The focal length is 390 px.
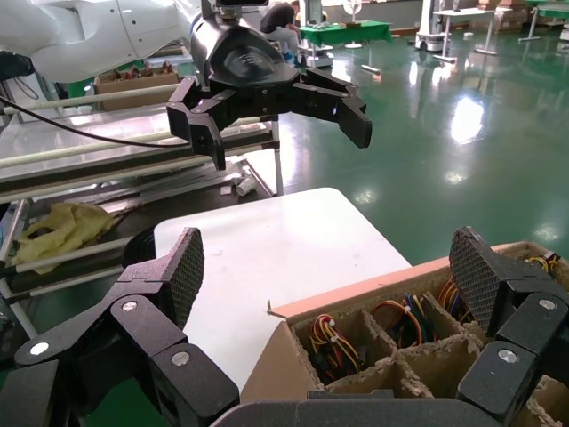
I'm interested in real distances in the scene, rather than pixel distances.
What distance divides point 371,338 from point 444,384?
0.316 ft

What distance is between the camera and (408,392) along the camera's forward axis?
378 millimetres

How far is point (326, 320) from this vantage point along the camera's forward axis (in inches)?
17.29

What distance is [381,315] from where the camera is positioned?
1.495ft

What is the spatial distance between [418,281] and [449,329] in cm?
6.7

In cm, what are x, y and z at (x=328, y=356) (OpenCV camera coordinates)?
(5.0, 16.0, 43.0)

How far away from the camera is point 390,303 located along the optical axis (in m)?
0.45

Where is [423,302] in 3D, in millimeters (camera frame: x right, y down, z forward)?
(174, 110, 474)

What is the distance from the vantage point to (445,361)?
0.42m

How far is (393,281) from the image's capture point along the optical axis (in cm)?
47.3

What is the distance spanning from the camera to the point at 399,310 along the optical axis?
1.462 feet

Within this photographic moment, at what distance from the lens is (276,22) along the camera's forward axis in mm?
3948

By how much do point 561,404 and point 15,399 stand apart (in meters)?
0.50

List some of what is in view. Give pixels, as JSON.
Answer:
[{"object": "yellow cloth", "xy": [63, 228]}, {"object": "white table", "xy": [276, 249]}]
